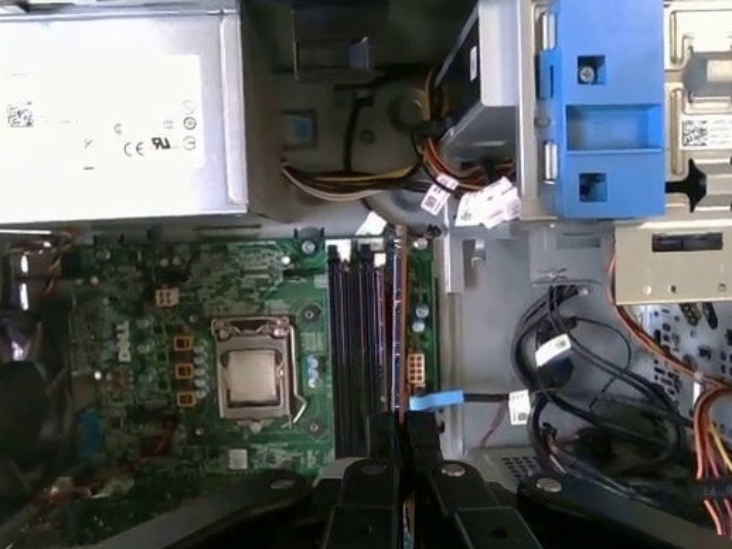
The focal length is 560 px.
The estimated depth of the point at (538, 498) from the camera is 10cm.
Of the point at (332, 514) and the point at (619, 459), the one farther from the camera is the point at (619, 459).
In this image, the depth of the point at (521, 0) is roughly 21cm.
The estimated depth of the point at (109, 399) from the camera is 36cm.
